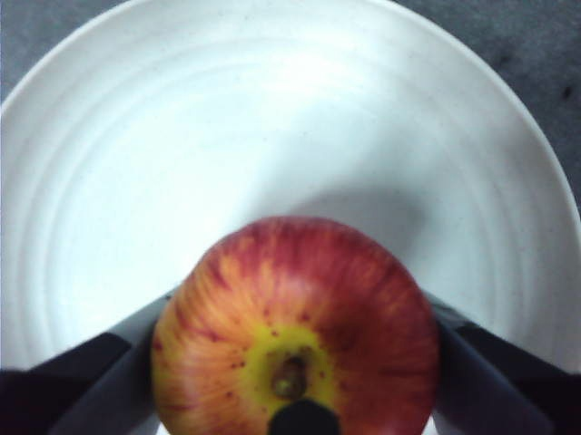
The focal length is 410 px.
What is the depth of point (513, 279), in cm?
13.4
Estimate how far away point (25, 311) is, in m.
0.147
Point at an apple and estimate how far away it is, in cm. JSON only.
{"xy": [295, 310], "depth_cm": 8.5}
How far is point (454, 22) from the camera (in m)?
0.144
